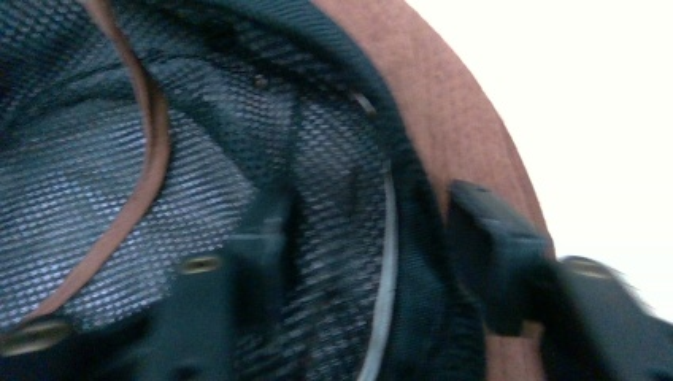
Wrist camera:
Report the depth value at the spot at (19, 61). No need to be exact. Tell me briefly.

The range from the camera to the spot at (19, 61) is 11 centimeters.

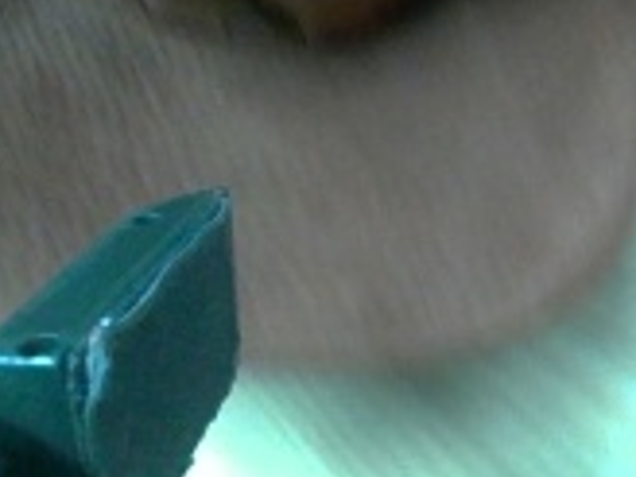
Report the depth value at the spot at (273, 401). No need to be exact. Tell me briefly.

The range from the camera to the spot at (273, 401) is 25 centimeters.

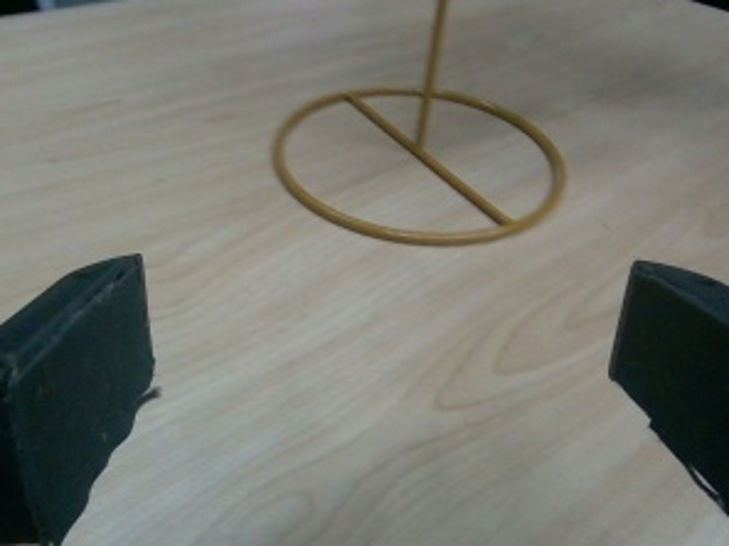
Report the depth value at the spot at (429, 520). No need to be exact. Tell me briefly.

The range from the camera to the spot at (429, 520) is 16 centimeters.

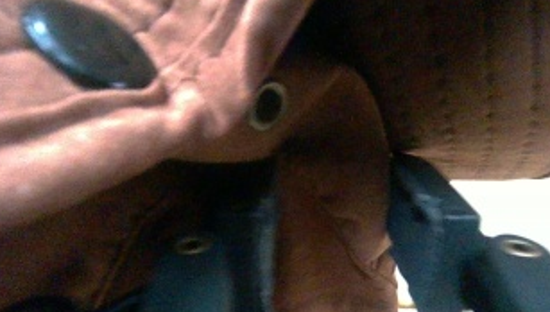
Report the depth value at the spot at (137, 94). No need to be exact. Tell me briefly.

The range from the camera to the spot at (137, 94) is 6 centimeters.

